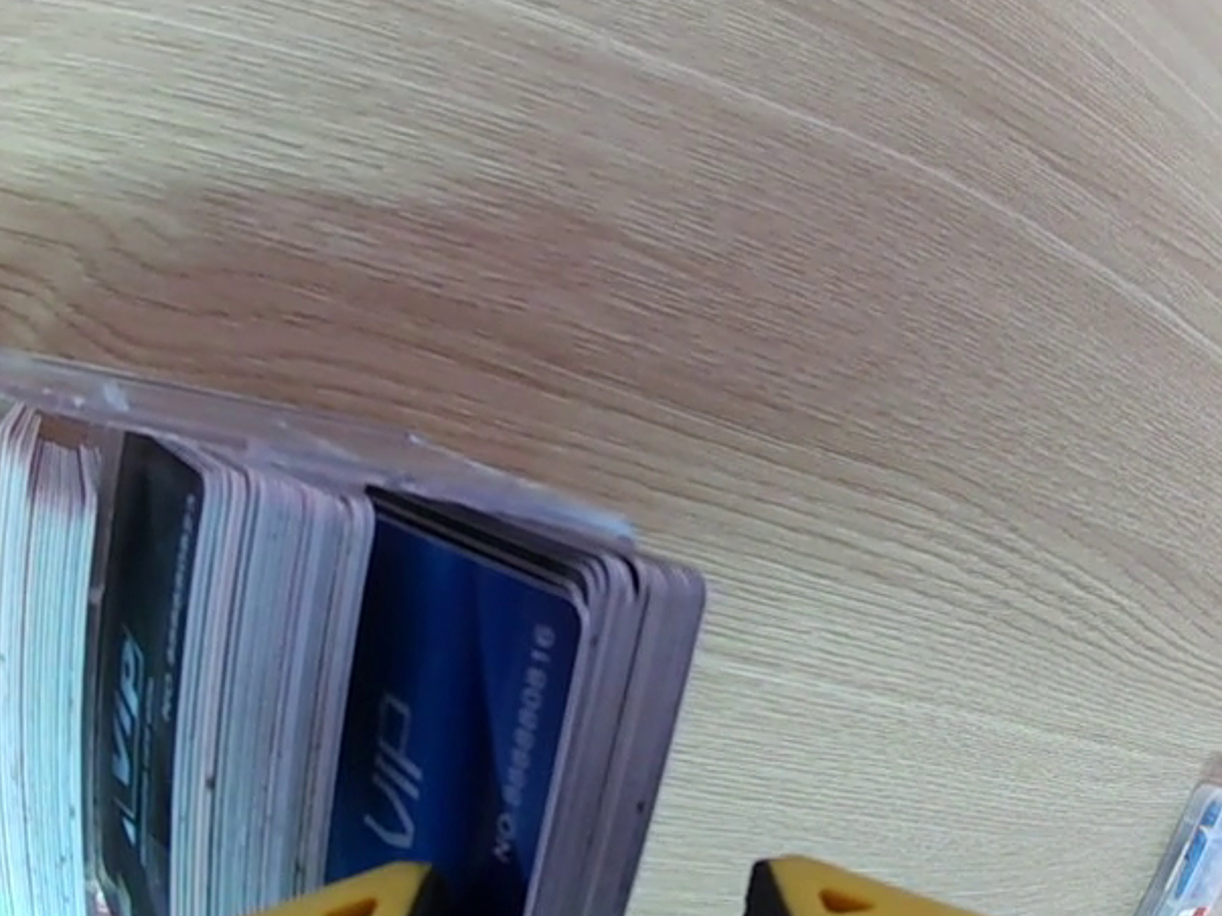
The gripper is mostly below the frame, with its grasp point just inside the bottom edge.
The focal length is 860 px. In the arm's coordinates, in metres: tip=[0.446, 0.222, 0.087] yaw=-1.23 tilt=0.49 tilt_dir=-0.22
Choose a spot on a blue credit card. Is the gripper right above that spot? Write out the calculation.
Blue credit card: at (469, 637)
Spot straight below the gripper: (609, 900)
Gap right in the image ≈ -0.014 m
Gap up in the image ≈ 0.032 m
Image right, in the arm's axes = (cos(yaw), sin(yaw)) = (cos(-1.23), sin(-1.23)) = (0.334, -0.942)
Image up, in the arm's axes = (-sin(yaw), cos(yaw)) = (0.942, 0.334)
Move = gap right × image right + gap up × image up = -0.014 × (0.334, -0.942) + 0.032 × (0.942, 0.334) = (0.025, 0.024) m
New position = tip + move = (0.446, 0.222) + (0.025, 0.024) = (0.471, 0.246) m
Length of the move = √(0.025² + 0.024²) = 0.035 m
Lined up (within 0.02 m)? 0.035 ≥ 0.02, so no
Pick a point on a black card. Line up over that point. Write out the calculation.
Black card: at (142, 617)
Spot straight below the gripper: (609, 900)
Gap right in the image ≈ -0.053 m
Gap up in the image ≈ 0.032 m
Image right, in the arm's axes = (cos(yaw), sin(yaw)) = (cos(-1.23), sin(-1.23)) = (0.334, -0.942)
Image up, in the arm's axes = (-sin(yaw), cos(yaw)) = (0.942, 0.334)
Move = gap right × image right + gap up × image up = -0.053 × (0.334, -0.942) + 0.032 × (0.942, 0.334) = (0.012, 0.061) m
New position = tip + move = (0.446, 0.222) + (0.012, 0.061) = (0.458, 0.283) m
Length of the move = √(0.012² + 0.061²) = 0.062 m
Lined up already (within 0.02 m)? 0.062 ≥ 0.02, so no
